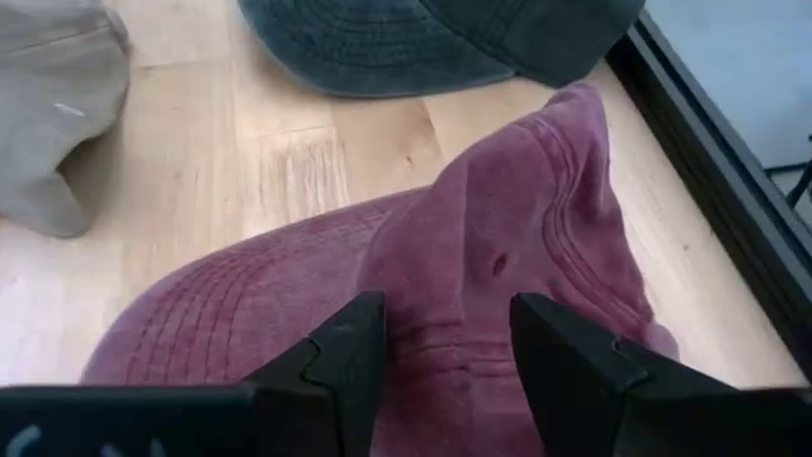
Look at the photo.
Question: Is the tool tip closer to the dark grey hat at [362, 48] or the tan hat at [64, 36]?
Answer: dark grey hat

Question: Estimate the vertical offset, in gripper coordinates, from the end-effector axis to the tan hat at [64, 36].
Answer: up 7.3 cm

